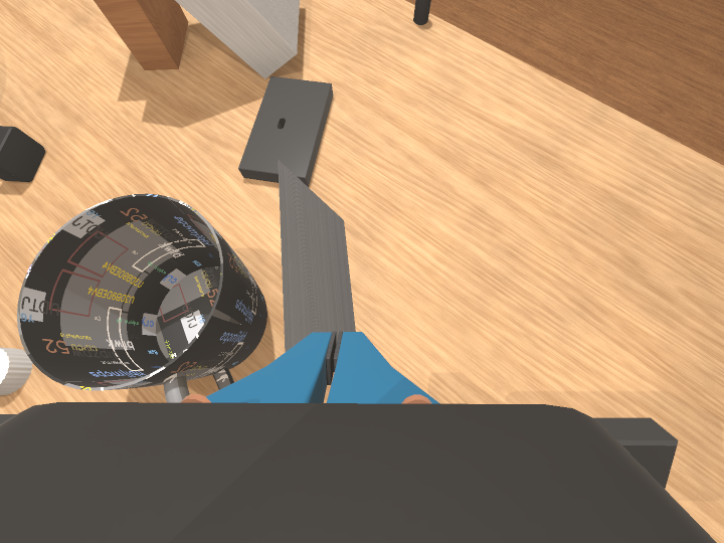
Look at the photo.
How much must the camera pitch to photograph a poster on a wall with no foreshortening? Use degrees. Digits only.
71
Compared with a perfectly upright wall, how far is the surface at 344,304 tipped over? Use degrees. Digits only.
21
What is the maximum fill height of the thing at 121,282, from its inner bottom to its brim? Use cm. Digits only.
9.0
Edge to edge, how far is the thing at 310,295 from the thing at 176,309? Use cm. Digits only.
2.5
